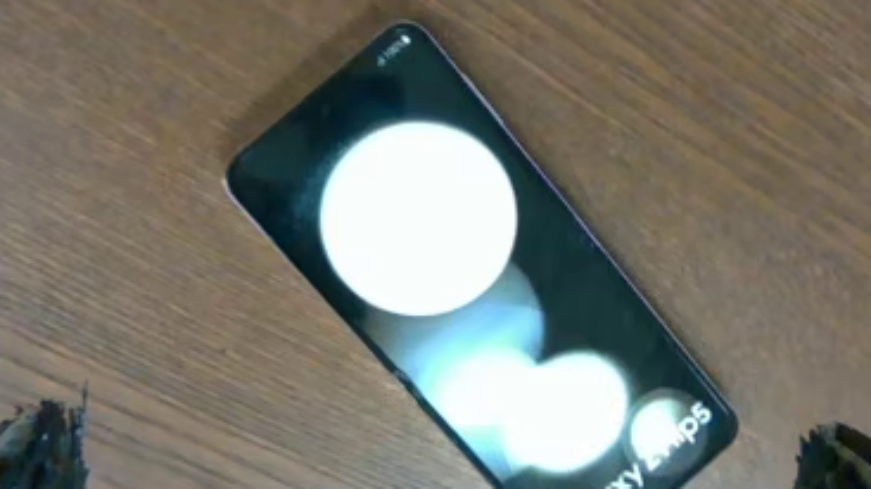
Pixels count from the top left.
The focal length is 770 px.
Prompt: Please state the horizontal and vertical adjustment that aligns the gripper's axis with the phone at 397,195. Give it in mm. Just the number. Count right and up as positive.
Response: (-16, -28)

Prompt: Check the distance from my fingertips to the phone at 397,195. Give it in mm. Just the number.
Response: 133

